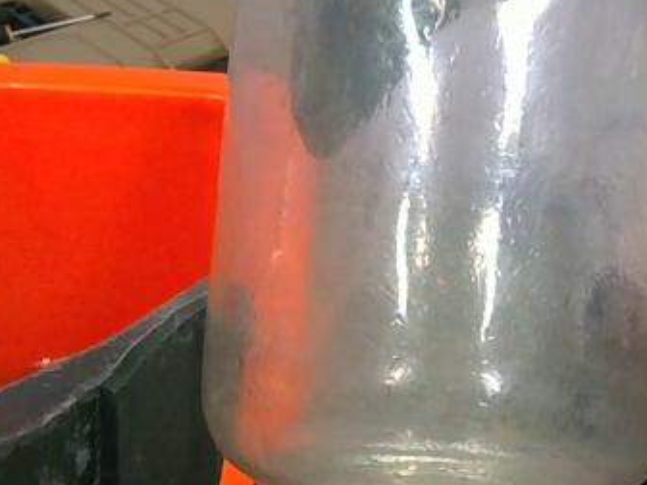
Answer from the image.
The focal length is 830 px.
Need the farther of the spot at pixel column 449, row 79 and the spot at pixel column 89, row 154 from the camera.
Answer: the spot at pixel column 89, row 154
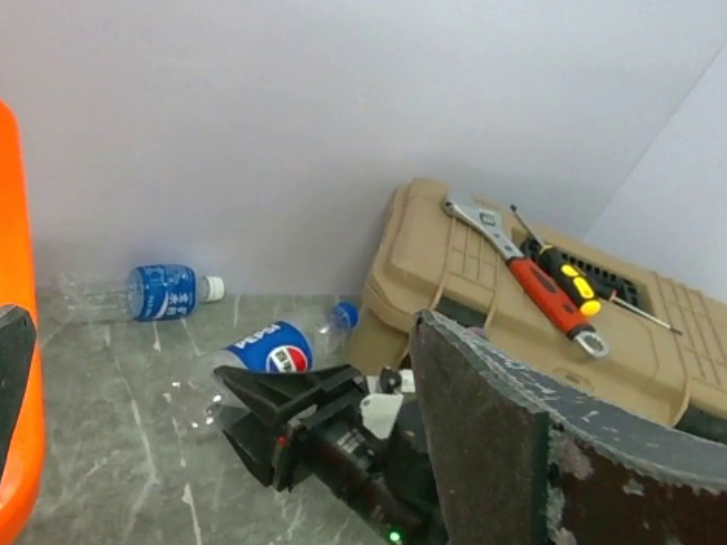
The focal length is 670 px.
Need the farther of the spot at pixel column 6, row 428 and the spot at pixel column 212, row 144 from the camera.
Answer: the spot at pixel column 212, row 144
